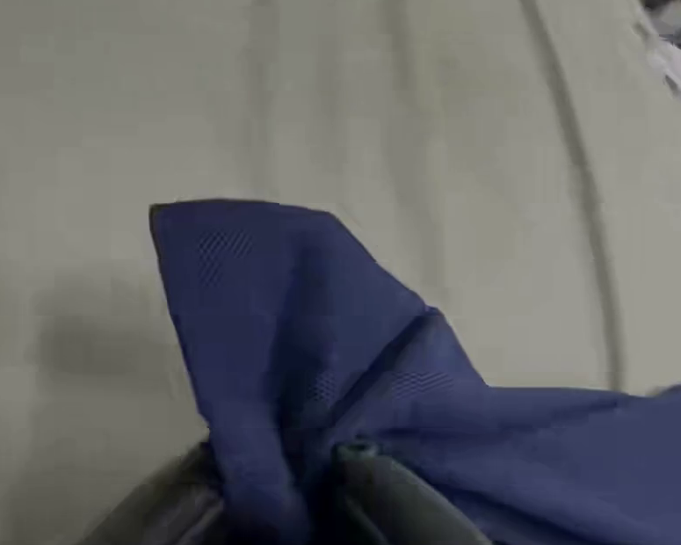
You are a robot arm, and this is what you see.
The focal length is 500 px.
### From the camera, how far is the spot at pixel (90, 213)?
Somewhere near 167 mm.

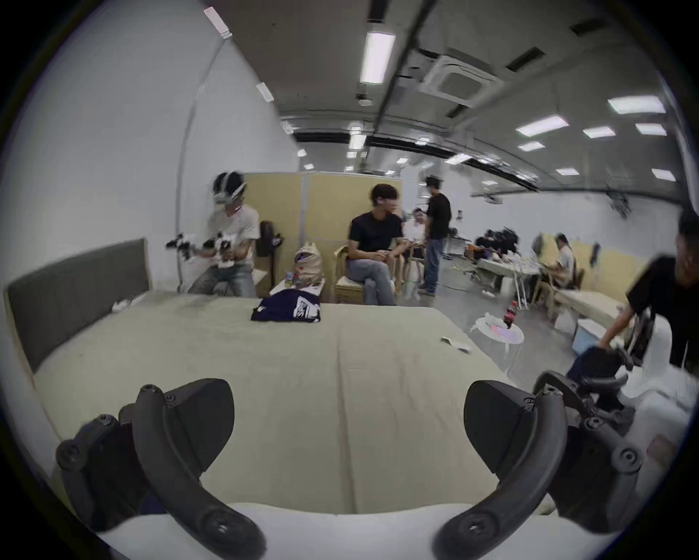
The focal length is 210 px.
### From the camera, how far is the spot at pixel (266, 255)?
Somewhere near 1866 mm.

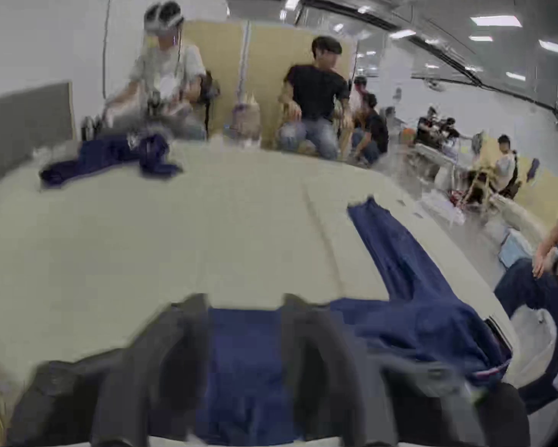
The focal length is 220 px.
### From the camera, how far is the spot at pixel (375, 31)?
Somewhere near 5032 mm.

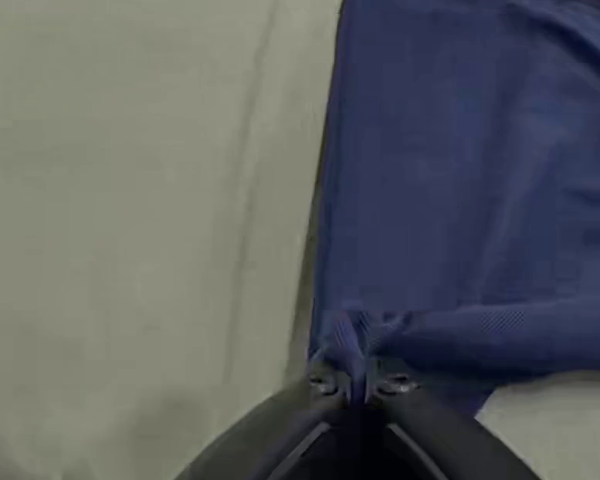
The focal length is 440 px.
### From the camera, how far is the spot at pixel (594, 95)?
Somewhere near 255 mm.

